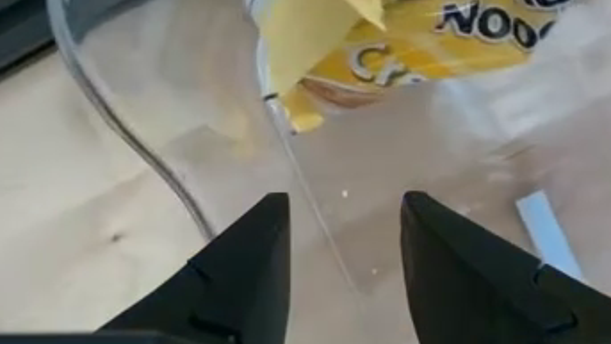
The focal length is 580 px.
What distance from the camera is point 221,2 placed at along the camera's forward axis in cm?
18.1

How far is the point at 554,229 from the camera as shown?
0.183 metres

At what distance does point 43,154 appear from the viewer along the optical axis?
0.623 feet

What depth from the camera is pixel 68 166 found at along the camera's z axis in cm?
19.0

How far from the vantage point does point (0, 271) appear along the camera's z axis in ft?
0.639

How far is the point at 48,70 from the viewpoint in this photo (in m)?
0.186

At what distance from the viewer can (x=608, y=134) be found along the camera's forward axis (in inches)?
7.06

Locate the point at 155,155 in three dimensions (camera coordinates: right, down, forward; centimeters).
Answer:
(-4.9, -0.5, 18.8)

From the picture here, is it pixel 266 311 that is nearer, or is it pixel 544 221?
pixel 266 311

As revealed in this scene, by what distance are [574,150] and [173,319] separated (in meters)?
0.155

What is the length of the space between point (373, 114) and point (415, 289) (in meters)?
0.094

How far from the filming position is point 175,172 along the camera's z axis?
0.618ft

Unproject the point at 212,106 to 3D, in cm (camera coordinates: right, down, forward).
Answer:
(-3.0, -2.2, 18.5)

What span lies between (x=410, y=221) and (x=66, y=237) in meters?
0.137

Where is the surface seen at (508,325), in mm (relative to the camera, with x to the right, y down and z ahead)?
(22, 17, 66)

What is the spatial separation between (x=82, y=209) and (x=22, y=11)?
0.218 feet

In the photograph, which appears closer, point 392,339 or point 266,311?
point 266,311

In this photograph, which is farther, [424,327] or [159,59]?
[159,59]

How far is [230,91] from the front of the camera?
185 mm

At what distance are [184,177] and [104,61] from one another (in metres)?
0.046
